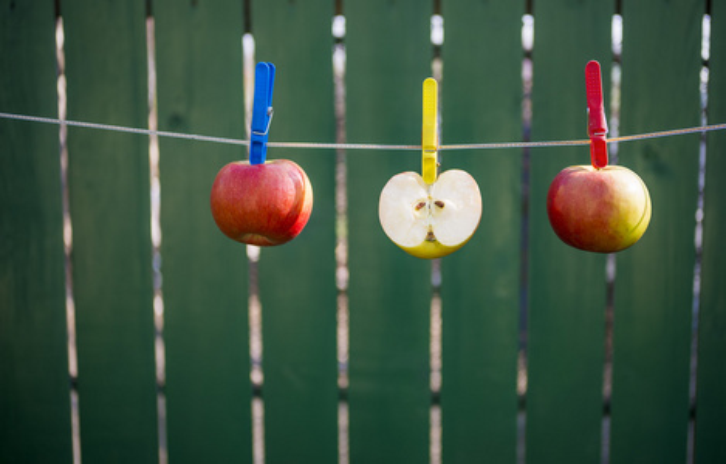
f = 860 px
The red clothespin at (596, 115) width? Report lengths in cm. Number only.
1.2
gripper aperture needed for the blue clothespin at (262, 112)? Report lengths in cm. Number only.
1.4
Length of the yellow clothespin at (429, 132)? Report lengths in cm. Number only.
7.4
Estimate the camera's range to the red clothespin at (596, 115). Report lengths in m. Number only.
0.590
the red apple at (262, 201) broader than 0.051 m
Yes.
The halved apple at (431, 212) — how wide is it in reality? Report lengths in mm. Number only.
74
